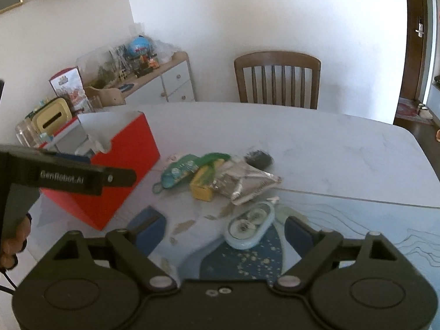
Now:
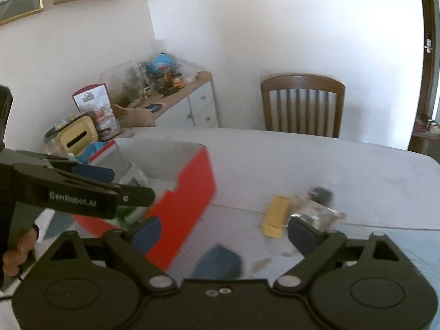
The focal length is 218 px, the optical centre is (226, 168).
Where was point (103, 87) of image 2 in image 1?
[75, 70]
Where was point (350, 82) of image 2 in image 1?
[329, 59]
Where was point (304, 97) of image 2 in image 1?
[280, 74]
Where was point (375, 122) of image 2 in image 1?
[356, 100]
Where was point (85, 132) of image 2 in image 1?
[60, 113]
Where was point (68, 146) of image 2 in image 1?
[44, 127]
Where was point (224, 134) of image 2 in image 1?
[183, 107]
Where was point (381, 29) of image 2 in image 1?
[360, 5]
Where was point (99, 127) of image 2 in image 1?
[73, 108]
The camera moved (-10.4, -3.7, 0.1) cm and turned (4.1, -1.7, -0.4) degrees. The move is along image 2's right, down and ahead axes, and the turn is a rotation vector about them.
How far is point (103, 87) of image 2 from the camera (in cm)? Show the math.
Match in image 1: (75, 70)
Lens distortion: too large to triangulate
Estimated depth ≈ 65.2 cm
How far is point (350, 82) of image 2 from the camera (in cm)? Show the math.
Match in image 1: (329, 59)
Lens distortion: too large to triangulate
Estimated depth ≈ 96.3 cm
